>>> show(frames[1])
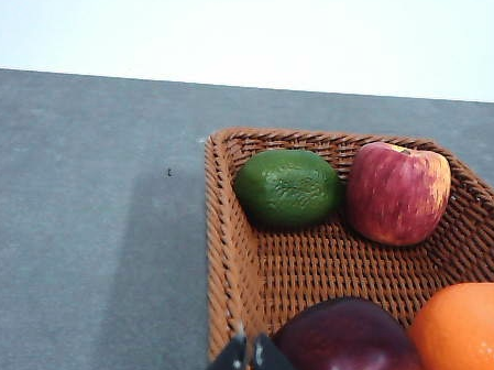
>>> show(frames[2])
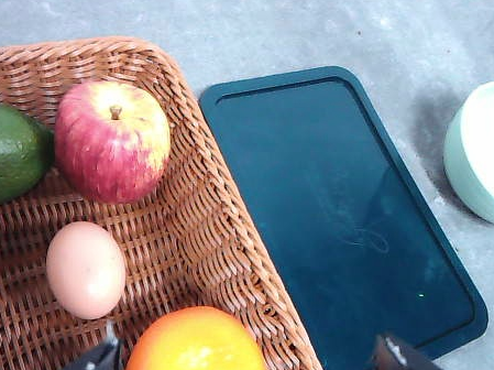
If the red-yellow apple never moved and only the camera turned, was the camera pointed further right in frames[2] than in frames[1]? yes
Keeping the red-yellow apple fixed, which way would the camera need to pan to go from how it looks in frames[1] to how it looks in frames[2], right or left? right
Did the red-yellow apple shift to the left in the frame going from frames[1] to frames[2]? yes
